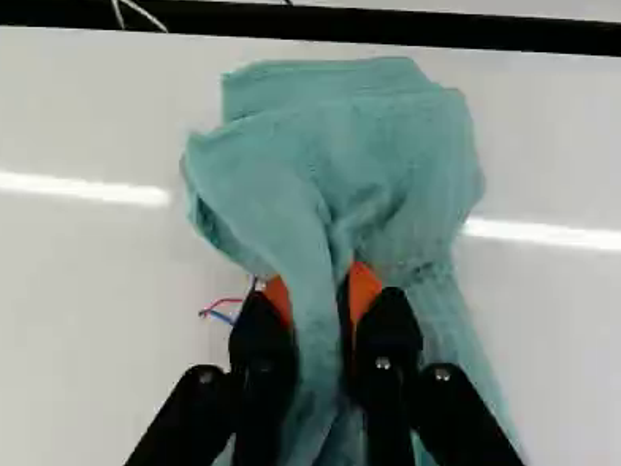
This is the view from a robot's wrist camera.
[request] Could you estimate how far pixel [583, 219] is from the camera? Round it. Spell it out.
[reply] Twenty-two centimetres
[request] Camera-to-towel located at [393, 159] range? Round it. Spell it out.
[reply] Eighteen centimetres
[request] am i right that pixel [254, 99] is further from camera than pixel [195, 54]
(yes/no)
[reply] No
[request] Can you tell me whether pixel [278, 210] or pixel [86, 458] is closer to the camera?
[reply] Pixel [278, 210]
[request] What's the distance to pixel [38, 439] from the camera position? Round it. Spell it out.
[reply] Twenty centimetres
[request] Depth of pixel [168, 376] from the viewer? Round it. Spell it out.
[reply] Twenty centimetres
